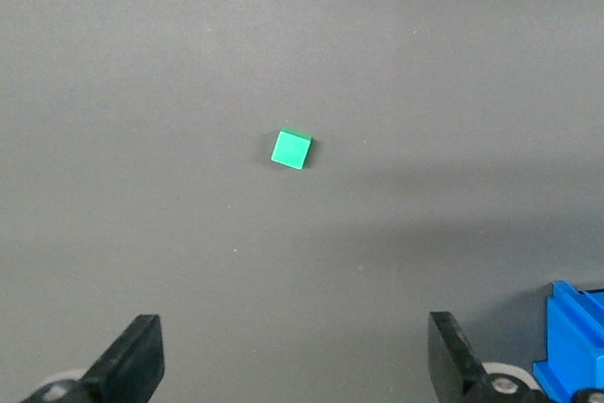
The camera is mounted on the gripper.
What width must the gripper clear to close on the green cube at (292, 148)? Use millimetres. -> 38 millimetres wide.
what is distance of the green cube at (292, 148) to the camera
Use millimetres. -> Close to 540 millimetres.
